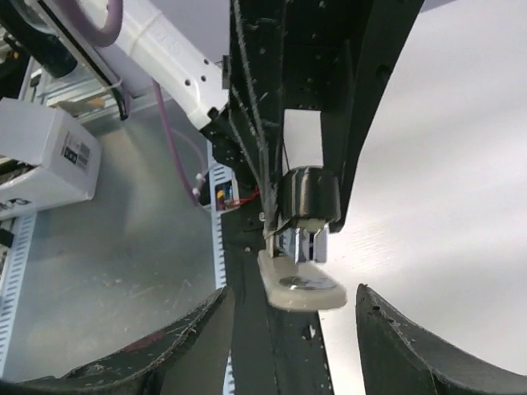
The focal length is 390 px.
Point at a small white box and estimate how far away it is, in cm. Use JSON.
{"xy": [58, 156], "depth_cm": 61.7}
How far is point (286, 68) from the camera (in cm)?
20.2
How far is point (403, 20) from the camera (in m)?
0.16
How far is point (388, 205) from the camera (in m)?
0.53
